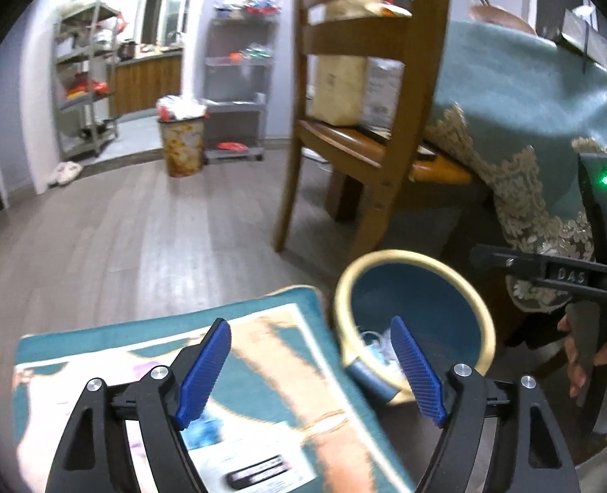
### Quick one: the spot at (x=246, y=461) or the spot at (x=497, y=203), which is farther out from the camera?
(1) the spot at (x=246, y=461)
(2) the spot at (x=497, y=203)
2

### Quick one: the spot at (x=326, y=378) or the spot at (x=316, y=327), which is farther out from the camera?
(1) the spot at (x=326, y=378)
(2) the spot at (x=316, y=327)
2

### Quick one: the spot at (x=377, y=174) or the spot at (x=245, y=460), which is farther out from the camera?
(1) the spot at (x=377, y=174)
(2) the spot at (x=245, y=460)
1

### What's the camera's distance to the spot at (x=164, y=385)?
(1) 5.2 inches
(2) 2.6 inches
2

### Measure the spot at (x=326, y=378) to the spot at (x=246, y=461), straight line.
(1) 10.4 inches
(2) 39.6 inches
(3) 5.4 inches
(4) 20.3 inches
3

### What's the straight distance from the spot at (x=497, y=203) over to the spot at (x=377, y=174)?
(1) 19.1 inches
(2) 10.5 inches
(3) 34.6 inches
2

